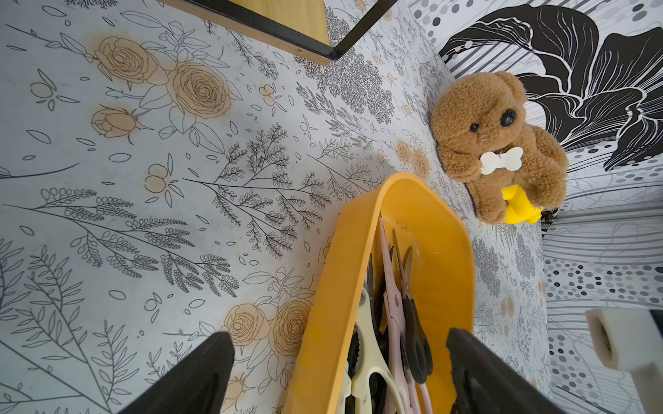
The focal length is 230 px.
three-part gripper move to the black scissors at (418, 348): Right by 2.9 inches, then down by 4.4 inches, then forward by 2.8 inches.
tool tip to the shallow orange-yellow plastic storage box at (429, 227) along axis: 6.5 inches.
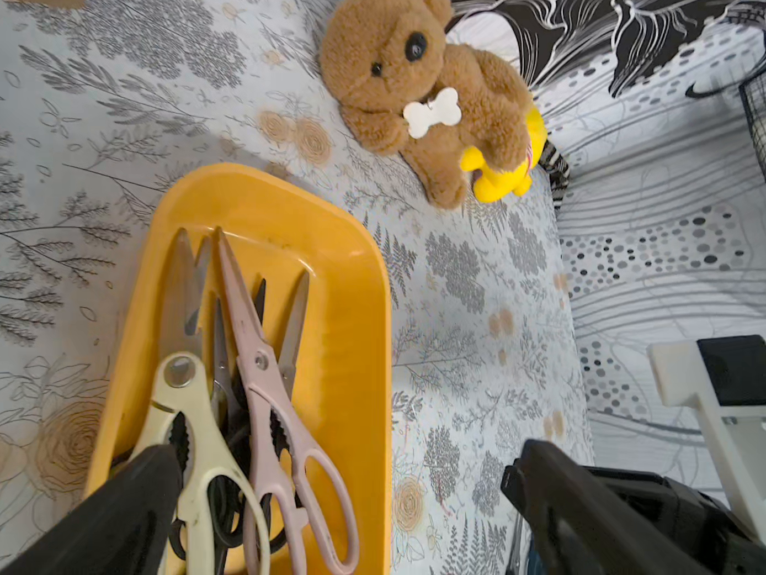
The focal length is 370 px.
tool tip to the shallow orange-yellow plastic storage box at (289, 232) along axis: 7.3 inches.
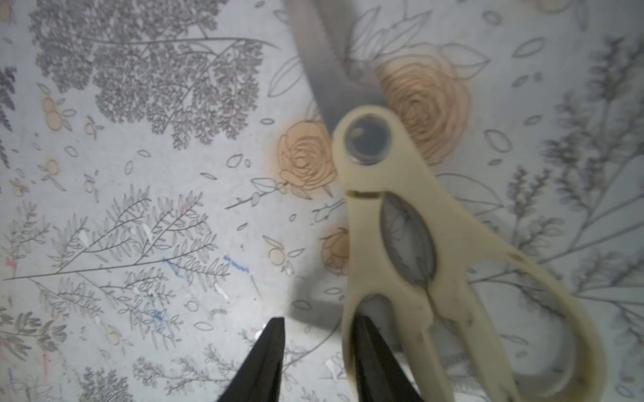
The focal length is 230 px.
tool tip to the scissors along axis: 0.5 inches.
